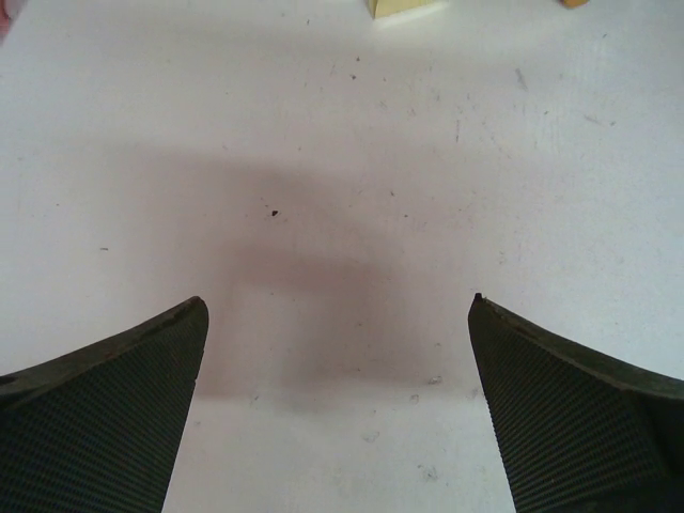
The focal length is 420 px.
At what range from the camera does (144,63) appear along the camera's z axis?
0.243 m

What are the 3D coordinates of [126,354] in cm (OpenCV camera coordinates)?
(-4.9, 2.2, 9.5)

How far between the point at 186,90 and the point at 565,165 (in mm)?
216

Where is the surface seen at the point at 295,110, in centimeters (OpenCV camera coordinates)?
(-2.6, -8.1, 23.5)

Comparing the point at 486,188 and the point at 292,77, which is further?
the point at 292,77

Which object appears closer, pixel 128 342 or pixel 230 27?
pixel 128 342

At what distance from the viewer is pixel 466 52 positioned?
9.94 inches

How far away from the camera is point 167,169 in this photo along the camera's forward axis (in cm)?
22.0

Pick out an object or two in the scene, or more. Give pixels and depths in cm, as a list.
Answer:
- table [342, 160]: 22.5 cm

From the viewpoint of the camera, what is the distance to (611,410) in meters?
0.072

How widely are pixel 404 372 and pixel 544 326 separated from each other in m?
0.071

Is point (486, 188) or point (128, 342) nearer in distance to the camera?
point (128, 342)

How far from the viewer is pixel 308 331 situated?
19.4 cm

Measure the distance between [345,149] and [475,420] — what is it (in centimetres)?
14.8

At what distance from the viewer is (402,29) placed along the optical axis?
25.7 centimetres

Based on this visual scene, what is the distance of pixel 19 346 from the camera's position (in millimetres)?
188

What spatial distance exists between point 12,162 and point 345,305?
191 mm

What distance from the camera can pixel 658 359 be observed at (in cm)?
19.5
